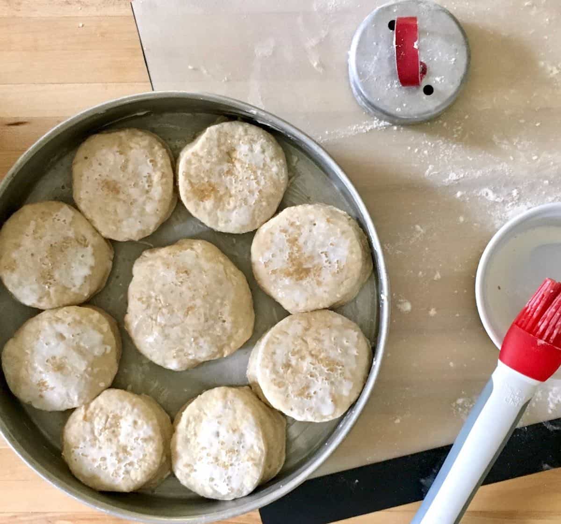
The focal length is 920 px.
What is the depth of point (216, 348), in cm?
51.3
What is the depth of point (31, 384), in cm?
51.0
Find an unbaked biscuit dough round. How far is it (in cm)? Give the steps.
Pixel: (187, 305)
Endpoints: (132, 268), (243, 342)
Size in the image = sqrt((243 - 132)**2 + (342 - 268)**2) = 133 px
Real size ~ 7.4 cm
Depth = focal length * real size / size in the image = 920 * 7.4 / 133 = 51.2 cm
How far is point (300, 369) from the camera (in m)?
0.505
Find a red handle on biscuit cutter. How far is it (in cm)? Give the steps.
Pixel: (407, 52)
Endpoints: (404, 16), (412, 84)
Size in the image = sqrt((412 - 404)**2 + (84 - 16)**2) = 68 px
Real size ~ 3.8 cm
Depth = focal length * real size / size in the image = 920 * 3.8 / 68 = 51.4 cm
